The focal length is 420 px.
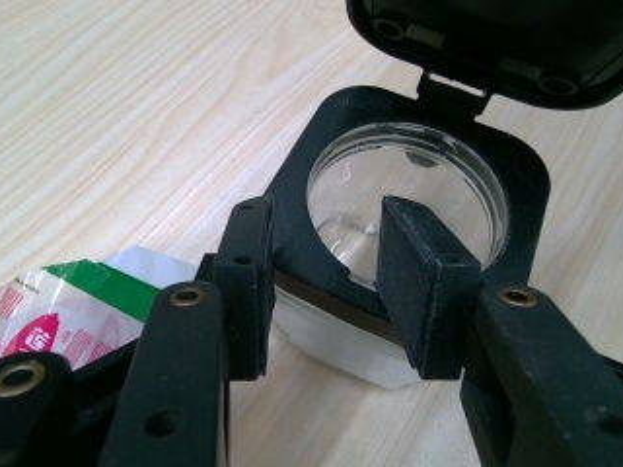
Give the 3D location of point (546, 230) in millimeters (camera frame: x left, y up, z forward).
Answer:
(-118, 1, 215)

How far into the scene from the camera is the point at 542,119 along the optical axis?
250 mm

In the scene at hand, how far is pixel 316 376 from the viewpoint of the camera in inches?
6.93

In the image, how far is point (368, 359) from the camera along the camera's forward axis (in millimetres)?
171

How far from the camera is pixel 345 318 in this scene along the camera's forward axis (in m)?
0.104

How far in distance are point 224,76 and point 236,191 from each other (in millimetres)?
84

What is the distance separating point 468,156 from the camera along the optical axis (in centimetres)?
13.2

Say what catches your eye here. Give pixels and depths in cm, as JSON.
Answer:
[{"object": "black compact case", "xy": [328, 146], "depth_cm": 11.9}]

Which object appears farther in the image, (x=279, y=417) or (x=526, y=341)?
(x=279, y=417)

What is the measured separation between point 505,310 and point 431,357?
19 millimetres

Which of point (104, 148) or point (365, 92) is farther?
point (104, 148)

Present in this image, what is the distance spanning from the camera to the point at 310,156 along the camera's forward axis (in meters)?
0.116

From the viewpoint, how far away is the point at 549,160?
236 mm

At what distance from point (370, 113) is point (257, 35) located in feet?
0.584

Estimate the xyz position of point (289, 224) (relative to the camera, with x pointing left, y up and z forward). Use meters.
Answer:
(0.006, 0.002, 0.105)

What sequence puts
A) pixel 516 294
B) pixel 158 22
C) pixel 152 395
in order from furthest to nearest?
pixel 158 22 > pixel 516 294 > pixel 152 395

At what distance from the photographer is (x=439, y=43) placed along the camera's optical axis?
0.122m

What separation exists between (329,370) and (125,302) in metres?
0.088
